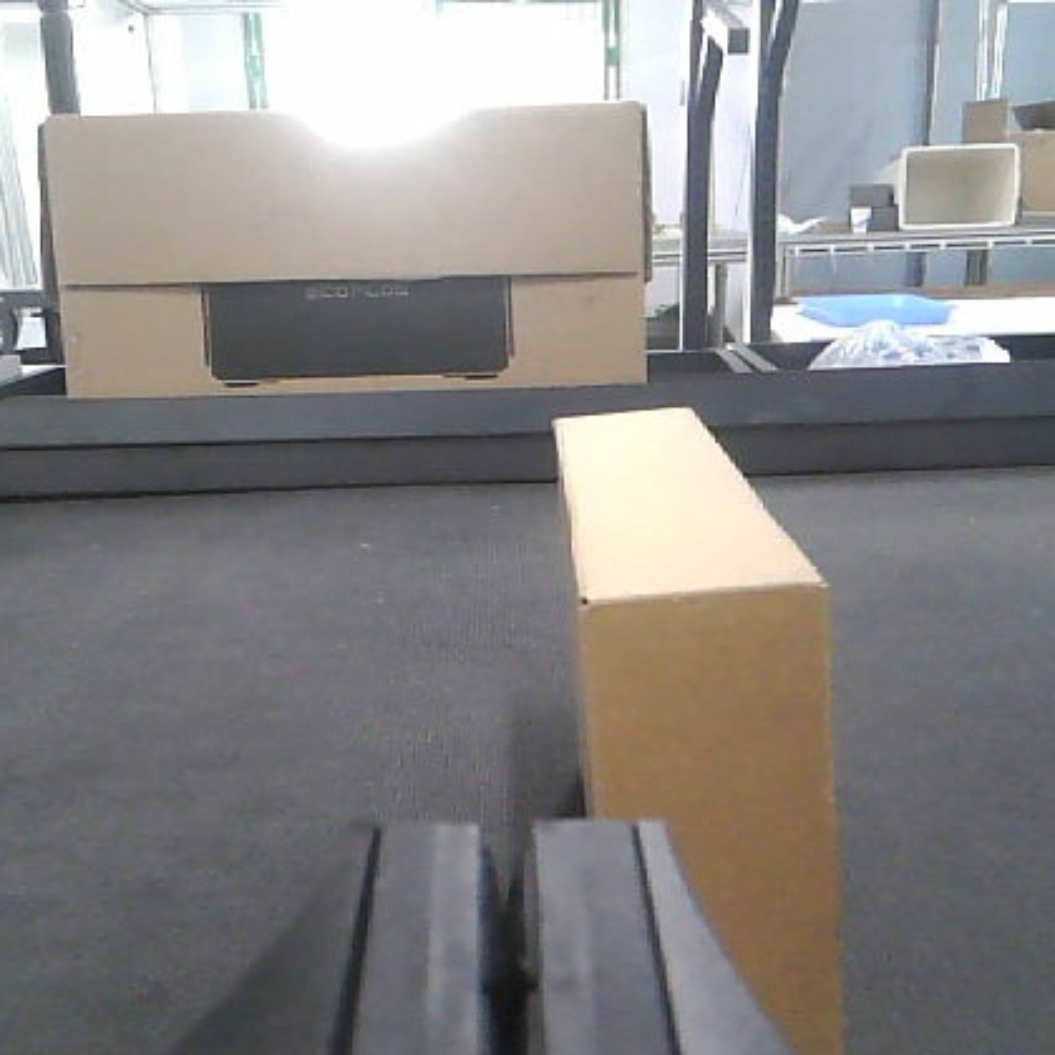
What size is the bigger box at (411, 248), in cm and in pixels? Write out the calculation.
Physical size ≈ 47.9 cm
Opposite edges: (56, 257), (645, 243)
Size in the image = √((645 - 56)² + (257 - 243)²) = 589 px
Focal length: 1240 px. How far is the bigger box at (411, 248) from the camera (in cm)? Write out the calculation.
Depth = focal length × physical size / size in the image = 1240 × 47.9 / 589 = 100.8 cm
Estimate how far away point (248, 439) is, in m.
1.024
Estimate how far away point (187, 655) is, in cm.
68.3
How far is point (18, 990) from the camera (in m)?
0.401
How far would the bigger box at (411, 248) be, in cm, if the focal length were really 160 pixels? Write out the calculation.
Depth = focal length × physical size / size in the image = 160 × 47.9 / 589 = 13.0 cm
